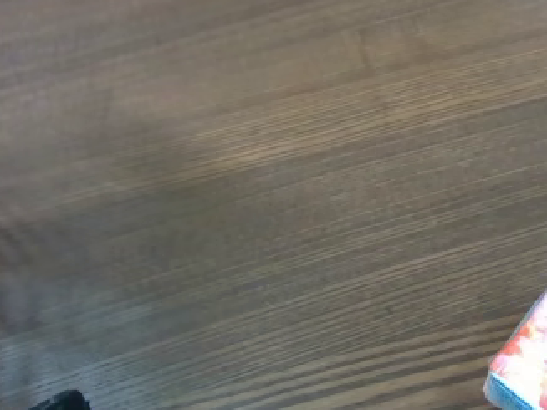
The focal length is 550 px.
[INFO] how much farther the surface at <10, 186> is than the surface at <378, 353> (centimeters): 12.1
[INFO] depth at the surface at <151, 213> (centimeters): 30.0
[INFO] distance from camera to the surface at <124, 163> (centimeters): 33.0
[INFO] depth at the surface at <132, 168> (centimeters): 32.5
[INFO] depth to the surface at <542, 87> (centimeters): 28.7
